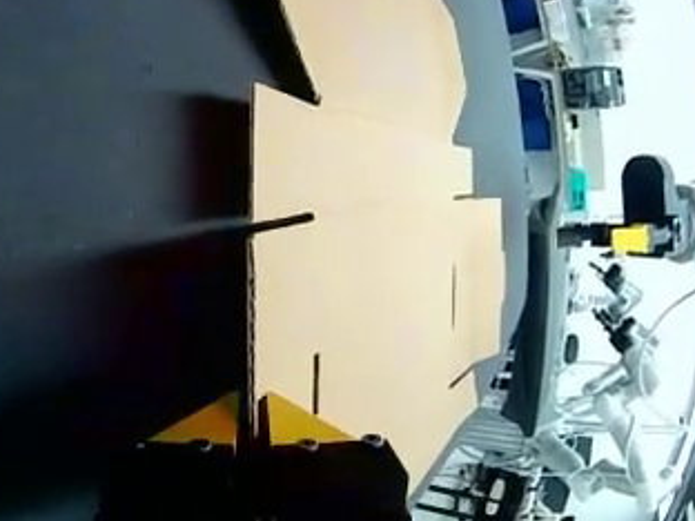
How much is the distance from the surface at 422,417 to the surface at 506,143 in metres? Roughly is fine. Tell me briefly.
Answer:
Somewhere around 0.41 m.
Roughly how far is the surface at 522,317 from the surface at 402,201 in the actual scene in metres? Roughly is fine. Tell me briefly.
Answer:
It comes to 1.29 m.
Which has more distance from the camera: the surface at 190,145 or the surface at 522,317? Tell me briefly.
Answer:
It would be the surface at 522,317.
Check whether the surface at 70,183 lies at a greater depth than the surface at 537,239.
Answer:
No.
depth check: the surface at 402,201 vs the surface at 422,417, which is farther
Tell me briefly.
Answer:
Probably the surface at 422,417.
does the surface at 506,143 sit further than 1 m away from the lens
Answer:
No.
